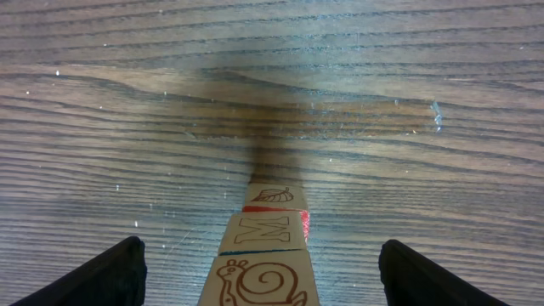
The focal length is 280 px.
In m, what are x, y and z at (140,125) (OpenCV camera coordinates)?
(-0.067, -0.014, 0.143)

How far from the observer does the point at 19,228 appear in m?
0.156

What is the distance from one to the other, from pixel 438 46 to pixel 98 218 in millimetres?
201

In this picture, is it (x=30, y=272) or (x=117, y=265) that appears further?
(x=30, y=272)

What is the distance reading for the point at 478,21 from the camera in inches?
5.15

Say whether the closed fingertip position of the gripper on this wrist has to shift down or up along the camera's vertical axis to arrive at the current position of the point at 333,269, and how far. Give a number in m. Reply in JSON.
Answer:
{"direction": "down", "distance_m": 0.033}

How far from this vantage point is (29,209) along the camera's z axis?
154 mm

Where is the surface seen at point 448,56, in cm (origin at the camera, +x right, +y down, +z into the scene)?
(8.8, -4.7, 13.4)

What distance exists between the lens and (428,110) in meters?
0.140

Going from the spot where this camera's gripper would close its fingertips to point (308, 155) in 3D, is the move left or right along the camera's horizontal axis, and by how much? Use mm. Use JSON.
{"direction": "right", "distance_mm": 21}

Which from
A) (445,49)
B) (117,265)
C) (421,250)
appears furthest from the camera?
(421,250)

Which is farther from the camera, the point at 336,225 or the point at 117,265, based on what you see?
the point at 336,225

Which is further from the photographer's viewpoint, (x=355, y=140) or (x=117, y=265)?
(x=355, y=140)

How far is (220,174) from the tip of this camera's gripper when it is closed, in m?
0.064

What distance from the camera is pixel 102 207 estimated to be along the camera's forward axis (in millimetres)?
153

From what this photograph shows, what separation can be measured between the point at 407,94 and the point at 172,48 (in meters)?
0.119

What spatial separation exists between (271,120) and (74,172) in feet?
0.365

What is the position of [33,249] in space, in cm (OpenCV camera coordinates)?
(-13.7, 5.7, 15.9)

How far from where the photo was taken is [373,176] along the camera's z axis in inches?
5.78

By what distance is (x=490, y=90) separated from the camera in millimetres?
137

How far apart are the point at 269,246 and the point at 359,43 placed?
0.104 m

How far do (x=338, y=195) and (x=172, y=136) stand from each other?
9.4cm

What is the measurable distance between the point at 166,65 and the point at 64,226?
0.359 feet

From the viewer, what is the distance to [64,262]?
0.160 meters

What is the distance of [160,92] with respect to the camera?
14.0 centimetres

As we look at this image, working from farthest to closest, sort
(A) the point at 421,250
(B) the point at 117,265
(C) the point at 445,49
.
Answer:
(A) the point at 421,250
(C) the point at 445,49
(B) the point at 117,265

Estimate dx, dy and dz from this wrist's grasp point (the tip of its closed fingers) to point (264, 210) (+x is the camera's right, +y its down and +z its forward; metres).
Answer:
(-0.002, -0.010, 0.023)
